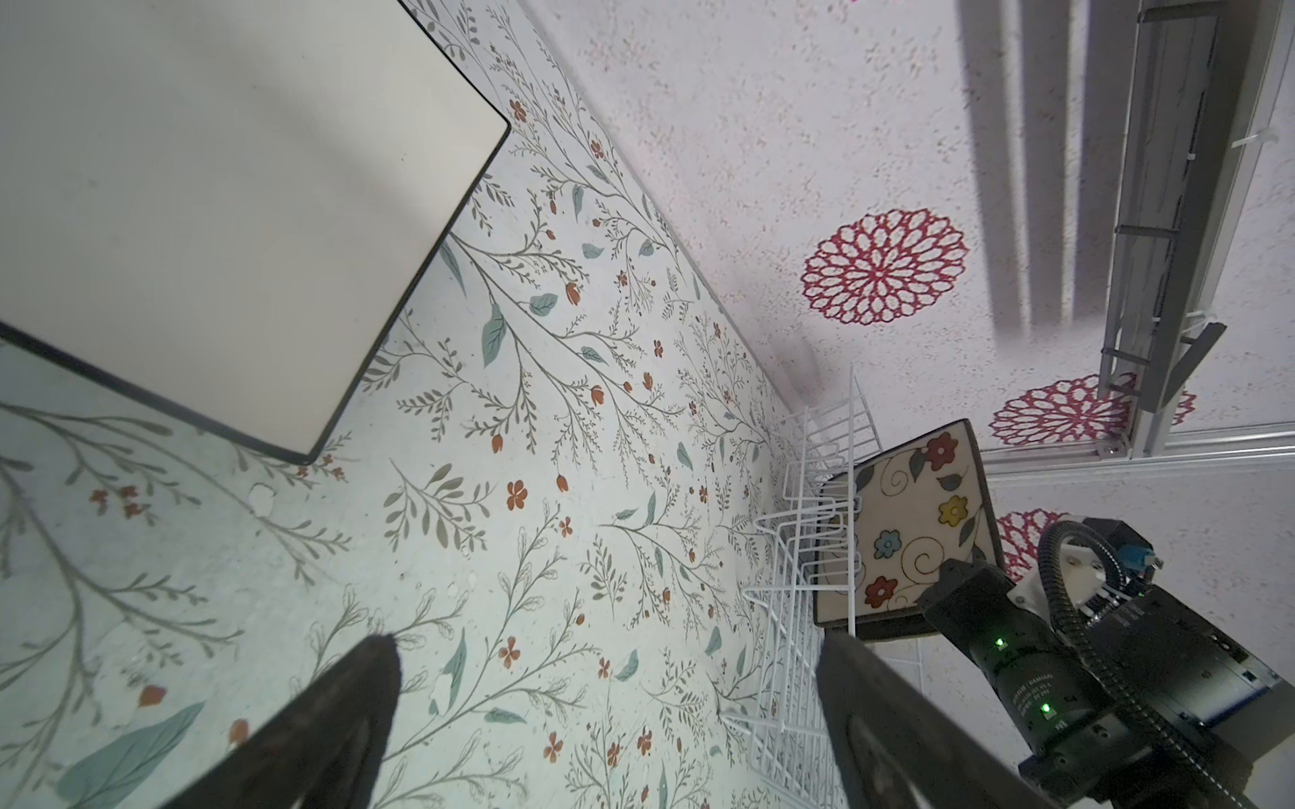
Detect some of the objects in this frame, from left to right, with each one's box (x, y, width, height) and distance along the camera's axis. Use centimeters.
1. white board: [0, 0, 509, 462], 16.9 cm
2. red doily: [801, 209, 167, 115], 53.4 cm
3. floral square coaster: [815, 420, 189, 220], 52.2 cm
4. red doily: [990, 374, 206, 72], 66.0 cm

